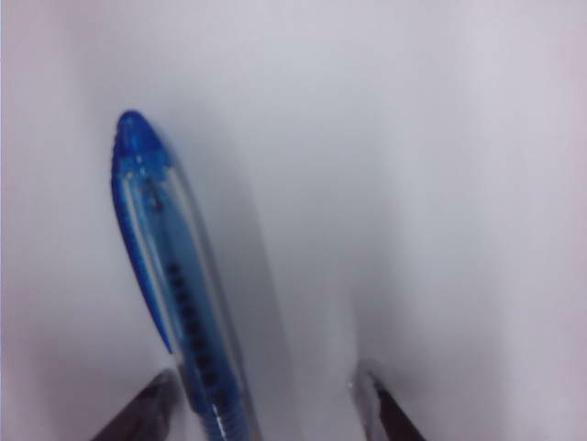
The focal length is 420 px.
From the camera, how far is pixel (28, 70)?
about 9.1 centimetres
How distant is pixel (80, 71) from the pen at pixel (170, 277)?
about 4.9 centimetres
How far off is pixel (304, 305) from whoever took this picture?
about 10.5 centimetres
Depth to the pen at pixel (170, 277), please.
about 8.6 centimetres
